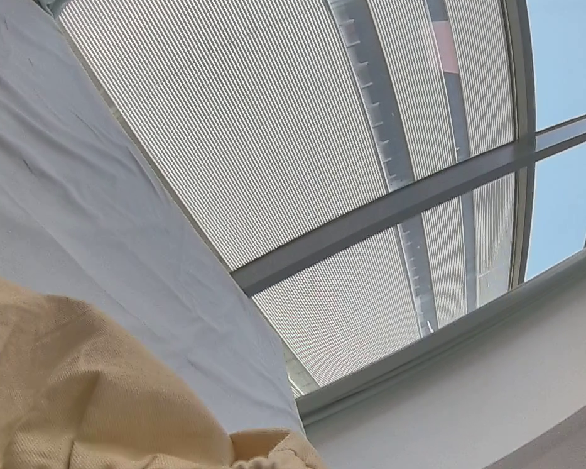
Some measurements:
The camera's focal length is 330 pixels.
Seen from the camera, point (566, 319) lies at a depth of 177.8 cm.
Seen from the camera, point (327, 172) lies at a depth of 143.7 cm.
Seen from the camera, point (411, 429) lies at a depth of 163.6 cm.
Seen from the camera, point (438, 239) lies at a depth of 164.0 cm.
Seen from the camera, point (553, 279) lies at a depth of 189.1 cm.
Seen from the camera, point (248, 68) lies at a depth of 113.7 cm.
